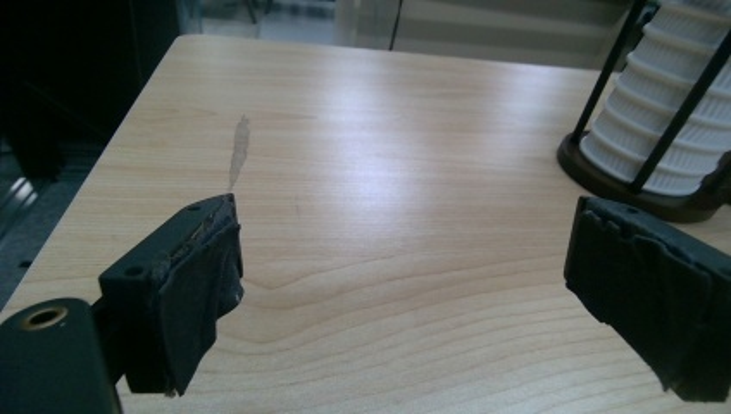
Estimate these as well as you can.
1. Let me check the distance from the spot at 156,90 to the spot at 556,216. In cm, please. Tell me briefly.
Straight-line distance, the spot at 156,90 to the spot at 556,216: 29.8 centimeters.
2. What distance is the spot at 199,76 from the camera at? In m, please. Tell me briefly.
Seen from the camera, the spot at 199,76 lies at a depth of 0.318 meters.
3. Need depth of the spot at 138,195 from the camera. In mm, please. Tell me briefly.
The depth of the spot at 138,195 is 188 millimeters.
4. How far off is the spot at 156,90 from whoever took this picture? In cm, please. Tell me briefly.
The z-distance from the camera to the spot at 156,90 is 28.5 centimeters.
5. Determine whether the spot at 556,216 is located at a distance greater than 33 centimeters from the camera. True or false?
False
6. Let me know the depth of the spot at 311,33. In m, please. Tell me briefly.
The camera is separated from the spot at 311,33 by 2.882 meters.
